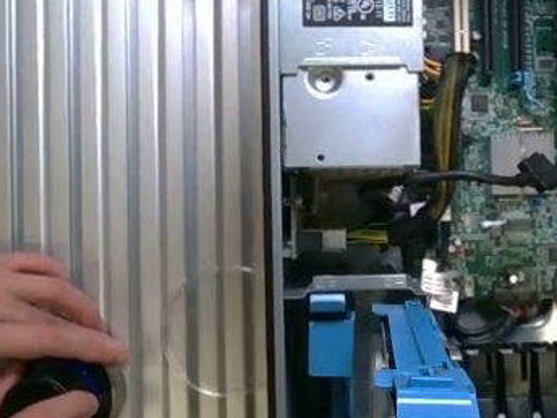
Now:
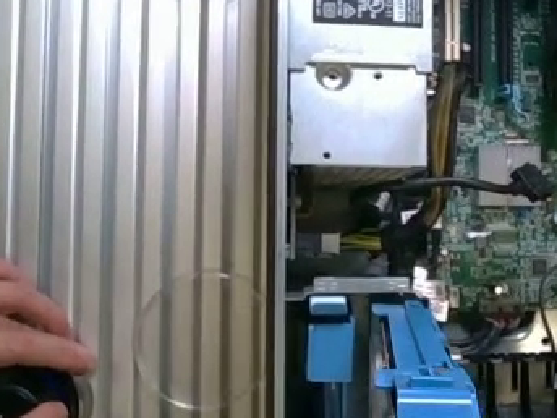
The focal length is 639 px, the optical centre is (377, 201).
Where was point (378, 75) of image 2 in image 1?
[369, 76]
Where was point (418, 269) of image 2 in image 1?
[427, 262]
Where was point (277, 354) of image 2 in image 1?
[277, 351]
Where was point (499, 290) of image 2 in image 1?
[514, 279]
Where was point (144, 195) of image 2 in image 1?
[167, 192]
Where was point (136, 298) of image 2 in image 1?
[162, 292]
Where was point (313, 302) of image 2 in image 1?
[313, 299]
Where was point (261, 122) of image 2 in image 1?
hidden
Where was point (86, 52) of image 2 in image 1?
[107, 56]
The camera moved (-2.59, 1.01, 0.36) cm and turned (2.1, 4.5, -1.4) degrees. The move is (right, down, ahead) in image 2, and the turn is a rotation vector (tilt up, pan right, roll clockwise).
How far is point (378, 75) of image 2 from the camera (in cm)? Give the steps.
In image 1: (369, 76)
Lens distortion: small
Without the rotation = (369, 76) rotated by (-2.1, -4.5, 1.4) degrees = (322, 99)
Parallax in x = 322 - 378 = -56 px
Pixels from centre = 322 - 377 = -55 px
Depth = (focal length × move right - pixels from centre × move ahead) / parallax = (639 × (-2.59) - (-55) × 0.36) / (-56) = (-1655.01 - (-19.8)) / (-56) = -1635.21 / (-56) = 29.2 cm
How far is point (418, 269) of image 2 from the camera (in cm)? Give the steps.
In image 1: (427, 262)
Lens distortion: small
Without the rotation = (427, 262) rotated by (-2.1, -4.5, 1.4) degrees = (375, 286)
Parallax in x = 375 - 418 = -43 px
Pixels from centre = 375 - 377 = -2 px
Depth = (focal length × move right - pixels from centre × move ahead) / parallax = (639 × (-2.59) - (-2) × 0.36) / (-43) = (-1655.01 - (-0.72)) / (-43) = -1654.29 / (-43) = 38.5 cm
